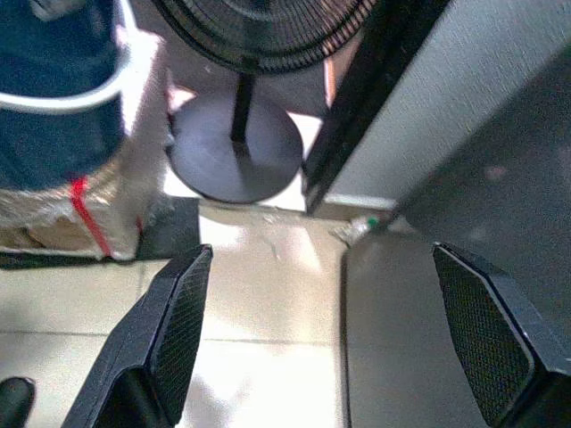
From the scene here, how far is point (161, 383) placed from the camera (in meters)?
0.069

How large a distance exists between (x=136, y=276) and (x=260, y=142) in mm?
420

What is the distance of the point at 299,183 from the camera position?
888 millimetres

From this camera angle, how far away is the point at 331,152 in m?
0.703

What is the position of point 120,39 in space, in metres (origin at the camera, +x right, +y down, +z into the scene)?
(-0.190, -0.198, 0.420)

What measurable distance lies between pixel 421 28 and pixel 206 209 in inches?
22.14

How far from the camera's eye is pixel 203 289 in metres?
0.103

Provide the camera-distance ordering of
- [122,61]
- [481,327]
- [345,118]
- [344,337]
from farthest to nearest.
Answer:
1. [344,337]
2. [345,118]
3. [122,61]
4. [481,327]

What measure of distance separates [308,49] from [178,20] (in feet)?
0.632

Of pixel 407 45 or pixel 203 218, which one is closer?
pixel 407 45

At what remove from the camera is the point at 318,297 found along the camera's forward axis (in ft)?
2.687

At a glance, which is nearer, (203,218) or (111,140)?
(111,140)

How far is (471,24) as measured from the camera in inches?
17.92

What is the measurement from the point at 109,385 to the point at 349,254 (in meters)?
0.737

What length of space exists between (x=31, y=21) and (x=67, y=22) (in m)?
0.033

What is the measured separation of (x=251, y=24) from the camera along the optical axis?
0.528m

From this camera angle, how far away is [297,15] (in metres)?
0.522

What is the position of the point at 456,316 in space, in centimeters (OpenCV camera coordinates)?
(4.6, 2.9, 9.7)

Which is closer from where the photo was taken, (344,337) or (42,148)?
(42,148)

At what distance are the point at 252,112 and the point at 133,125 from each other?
1.329 feet

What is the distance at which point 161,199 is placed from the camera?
2.624 feet

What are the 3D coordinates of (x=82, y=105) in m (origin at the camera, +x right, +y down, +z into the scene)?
(-0.218, -0.112, 0.390)

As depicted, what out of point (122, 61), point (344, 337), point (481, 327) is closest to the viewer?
point (481, 327)
